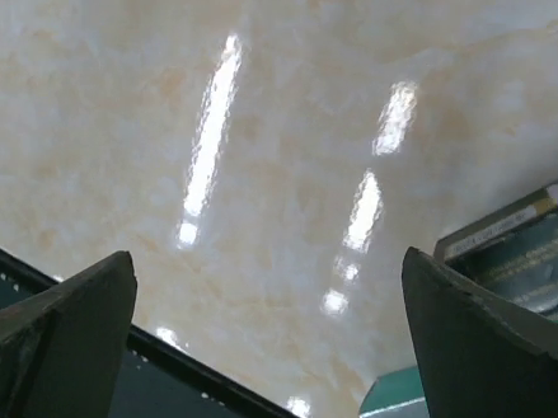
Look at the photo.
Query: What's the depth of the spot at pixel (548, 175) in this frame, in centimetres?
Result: approx. 24.6 centimetres
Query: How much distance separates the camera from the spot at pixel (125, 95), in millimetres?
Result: approx. 338 millimetres
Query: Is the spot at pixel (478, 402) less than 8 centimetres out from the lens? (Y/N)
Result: N
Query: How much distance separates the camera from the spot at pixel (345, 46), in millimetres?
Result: approx. 274 millimetres
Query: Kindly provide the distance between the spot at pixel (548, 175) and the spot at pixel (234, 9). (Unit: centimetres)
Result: approx. 19.8 centimetres
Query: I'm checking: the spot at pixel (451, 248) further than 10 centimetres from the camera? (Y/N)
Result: Y
